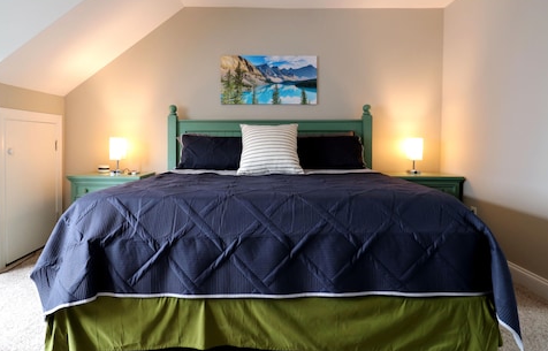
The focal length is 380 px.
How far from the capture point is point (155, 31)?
3606 millimetres

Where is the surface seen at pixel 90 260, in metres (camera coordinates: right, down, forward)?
(-0.75, 0.35, 1.55)

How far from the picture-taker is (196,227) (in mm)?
1619

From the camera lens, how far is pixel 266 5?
355 cm

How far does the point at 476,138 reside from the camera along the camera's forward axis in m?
3.13

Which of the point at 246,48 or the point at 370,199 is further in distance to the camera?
the point at 246,48

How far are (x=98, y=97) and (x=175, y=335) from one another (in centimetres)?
278

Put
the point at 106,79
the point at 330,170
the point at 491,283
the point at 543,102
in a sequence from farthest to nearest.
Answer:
the point at 106,79
the point at 330,170
the point at 543,102
the point at 491,283

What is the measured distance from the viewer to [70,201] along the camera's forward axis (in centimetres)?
361

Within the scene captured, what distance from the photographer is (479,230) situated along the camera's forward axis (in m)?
1.60

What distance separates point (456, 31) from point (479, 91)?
730mm

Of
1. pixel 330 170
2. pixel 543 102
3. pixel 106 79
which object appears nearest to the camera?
pixel 543 102

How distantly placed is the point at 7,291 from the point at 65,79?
1.86 metres

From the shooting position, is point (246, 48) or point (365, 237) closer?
point (365, 237)

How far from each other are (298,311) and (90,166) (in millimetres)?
2876

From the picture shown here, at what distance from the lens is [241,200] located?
168 cm

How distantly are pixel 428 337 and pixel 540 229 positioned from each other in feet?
4.51

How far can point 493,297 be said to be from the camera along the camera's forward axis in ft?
5.22

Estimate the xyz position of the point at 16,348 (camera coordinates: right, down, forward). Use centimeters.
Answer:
(-122, 82, 180)

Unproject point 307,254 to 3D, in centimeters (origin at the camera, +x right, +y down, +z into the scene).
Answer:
(14, 34, 161)

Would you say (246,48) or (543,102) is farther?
(246,48)

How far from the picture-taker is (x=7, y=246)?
9.48ft

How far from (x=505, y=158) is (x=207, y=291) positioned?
2.36m
